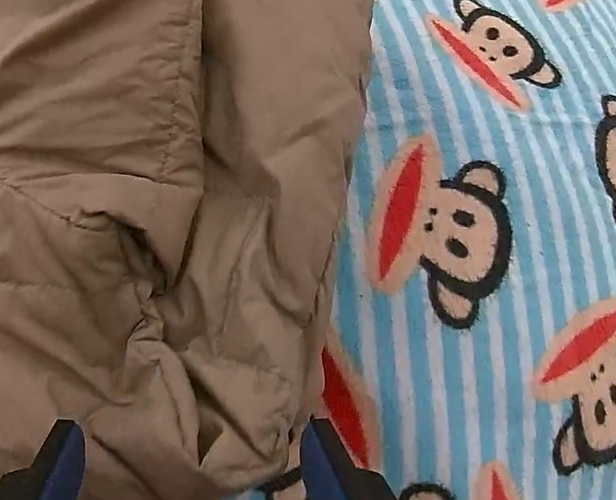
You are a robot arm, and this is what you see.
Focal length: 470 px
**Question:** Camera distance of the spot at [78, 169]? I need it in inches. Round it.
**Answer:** 5

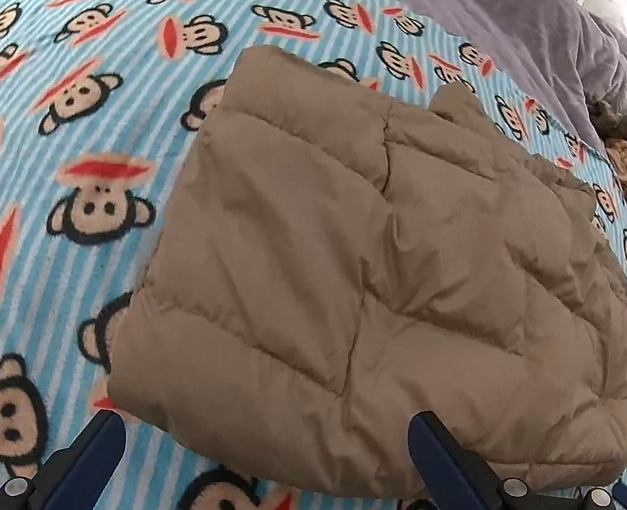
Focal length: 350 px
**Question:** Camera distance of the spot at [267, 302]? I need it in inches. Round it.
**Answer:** 6

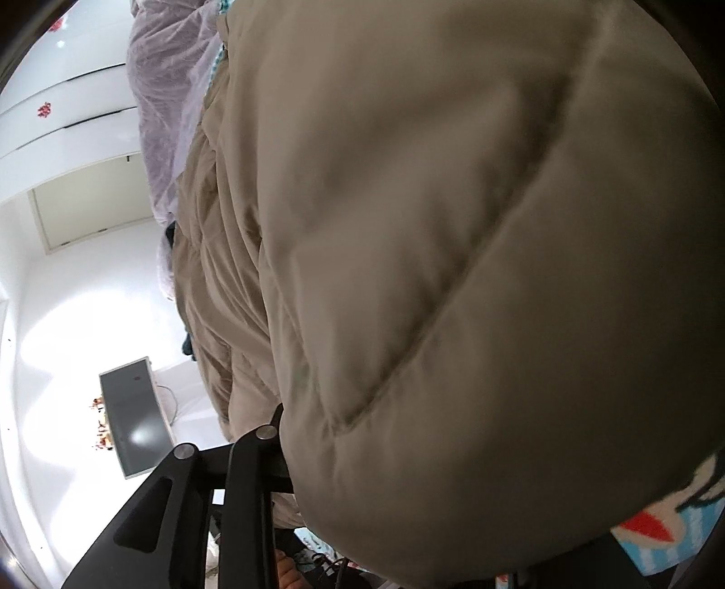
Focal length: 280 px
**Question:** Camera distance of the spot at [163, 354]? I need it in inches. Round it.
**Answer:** 58

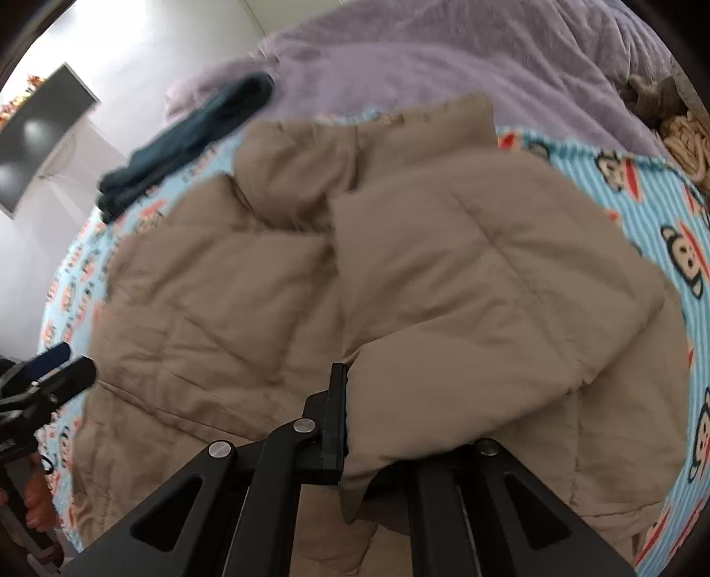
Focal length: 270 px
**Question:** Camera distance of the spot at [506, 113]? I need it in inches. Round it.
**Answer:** 9

